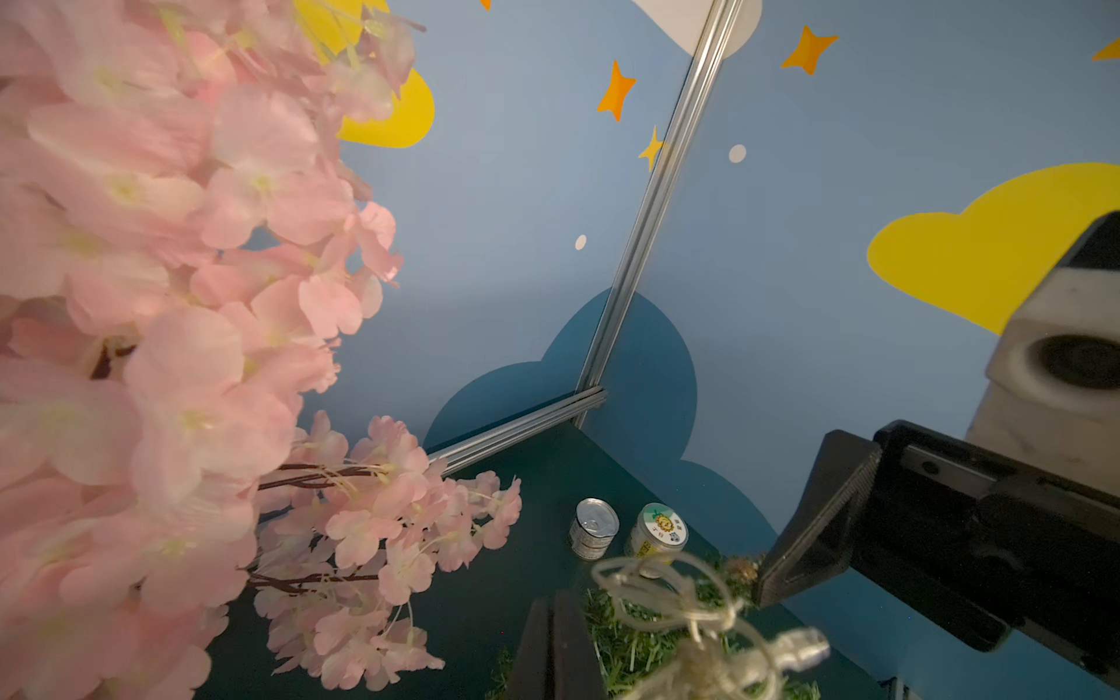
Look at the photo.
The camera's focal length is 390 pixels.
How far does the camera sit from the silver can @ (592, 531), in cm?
62.4
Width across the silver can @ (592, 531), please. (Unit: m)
0.070
